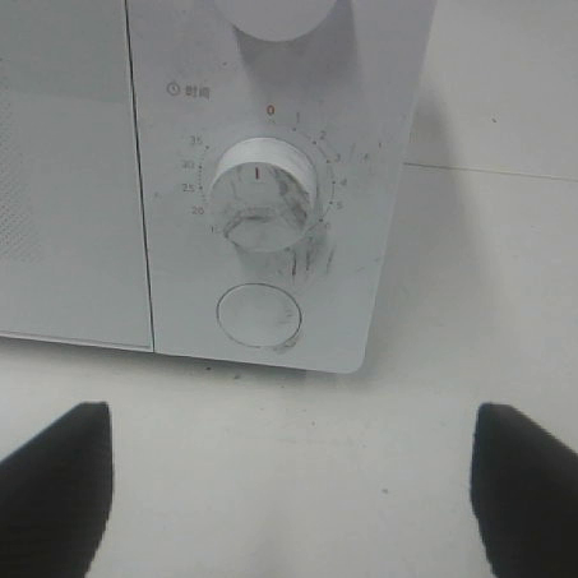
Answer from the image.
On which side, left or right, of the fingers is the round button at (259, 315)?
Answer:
Left.
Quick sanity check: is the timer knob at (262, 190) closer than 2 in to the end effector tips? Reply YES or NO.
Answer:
NO.
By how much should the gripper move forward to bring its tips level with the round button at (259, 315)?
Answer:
14 cm.
